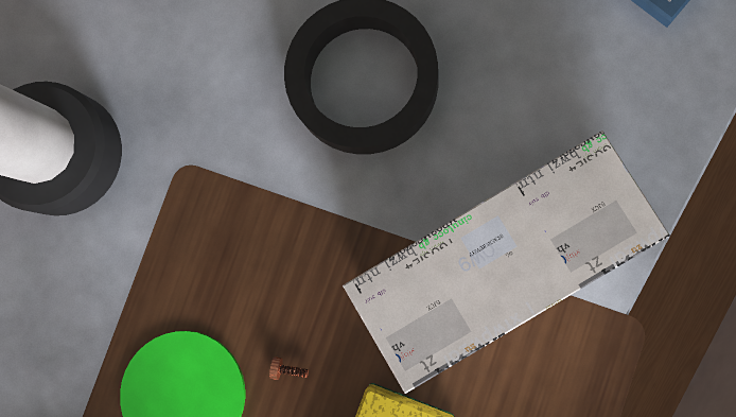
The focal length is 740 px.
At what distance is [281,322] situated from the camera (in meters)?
0.51

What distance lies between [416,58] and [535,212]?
150 mm

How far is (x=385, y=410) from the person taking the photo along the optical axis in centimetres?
46.6

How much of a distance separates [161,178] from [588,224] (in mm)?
294

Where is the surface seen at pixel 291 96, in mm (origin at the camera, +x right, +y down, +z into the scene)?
(-51, -75, 497)

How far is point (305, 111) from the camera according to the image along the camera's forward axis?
495mm

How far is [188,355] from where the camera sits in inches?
19.87

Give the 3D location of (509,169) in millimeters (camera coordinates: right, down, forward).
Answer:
(96, -27, 501)

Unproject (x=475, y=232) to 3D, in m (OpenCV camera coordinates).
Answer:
(0.059, 0.013, 0.405)

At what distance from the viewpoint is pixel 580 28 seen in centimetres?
50.7

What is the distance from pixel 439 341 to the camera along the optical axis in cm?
40.0

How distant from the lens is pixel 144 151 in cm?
52.9

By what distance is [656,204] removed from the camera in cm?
48.8

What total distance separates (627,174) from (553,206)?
4.4cm

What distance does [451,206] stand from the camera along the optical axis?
50.2 centimetres
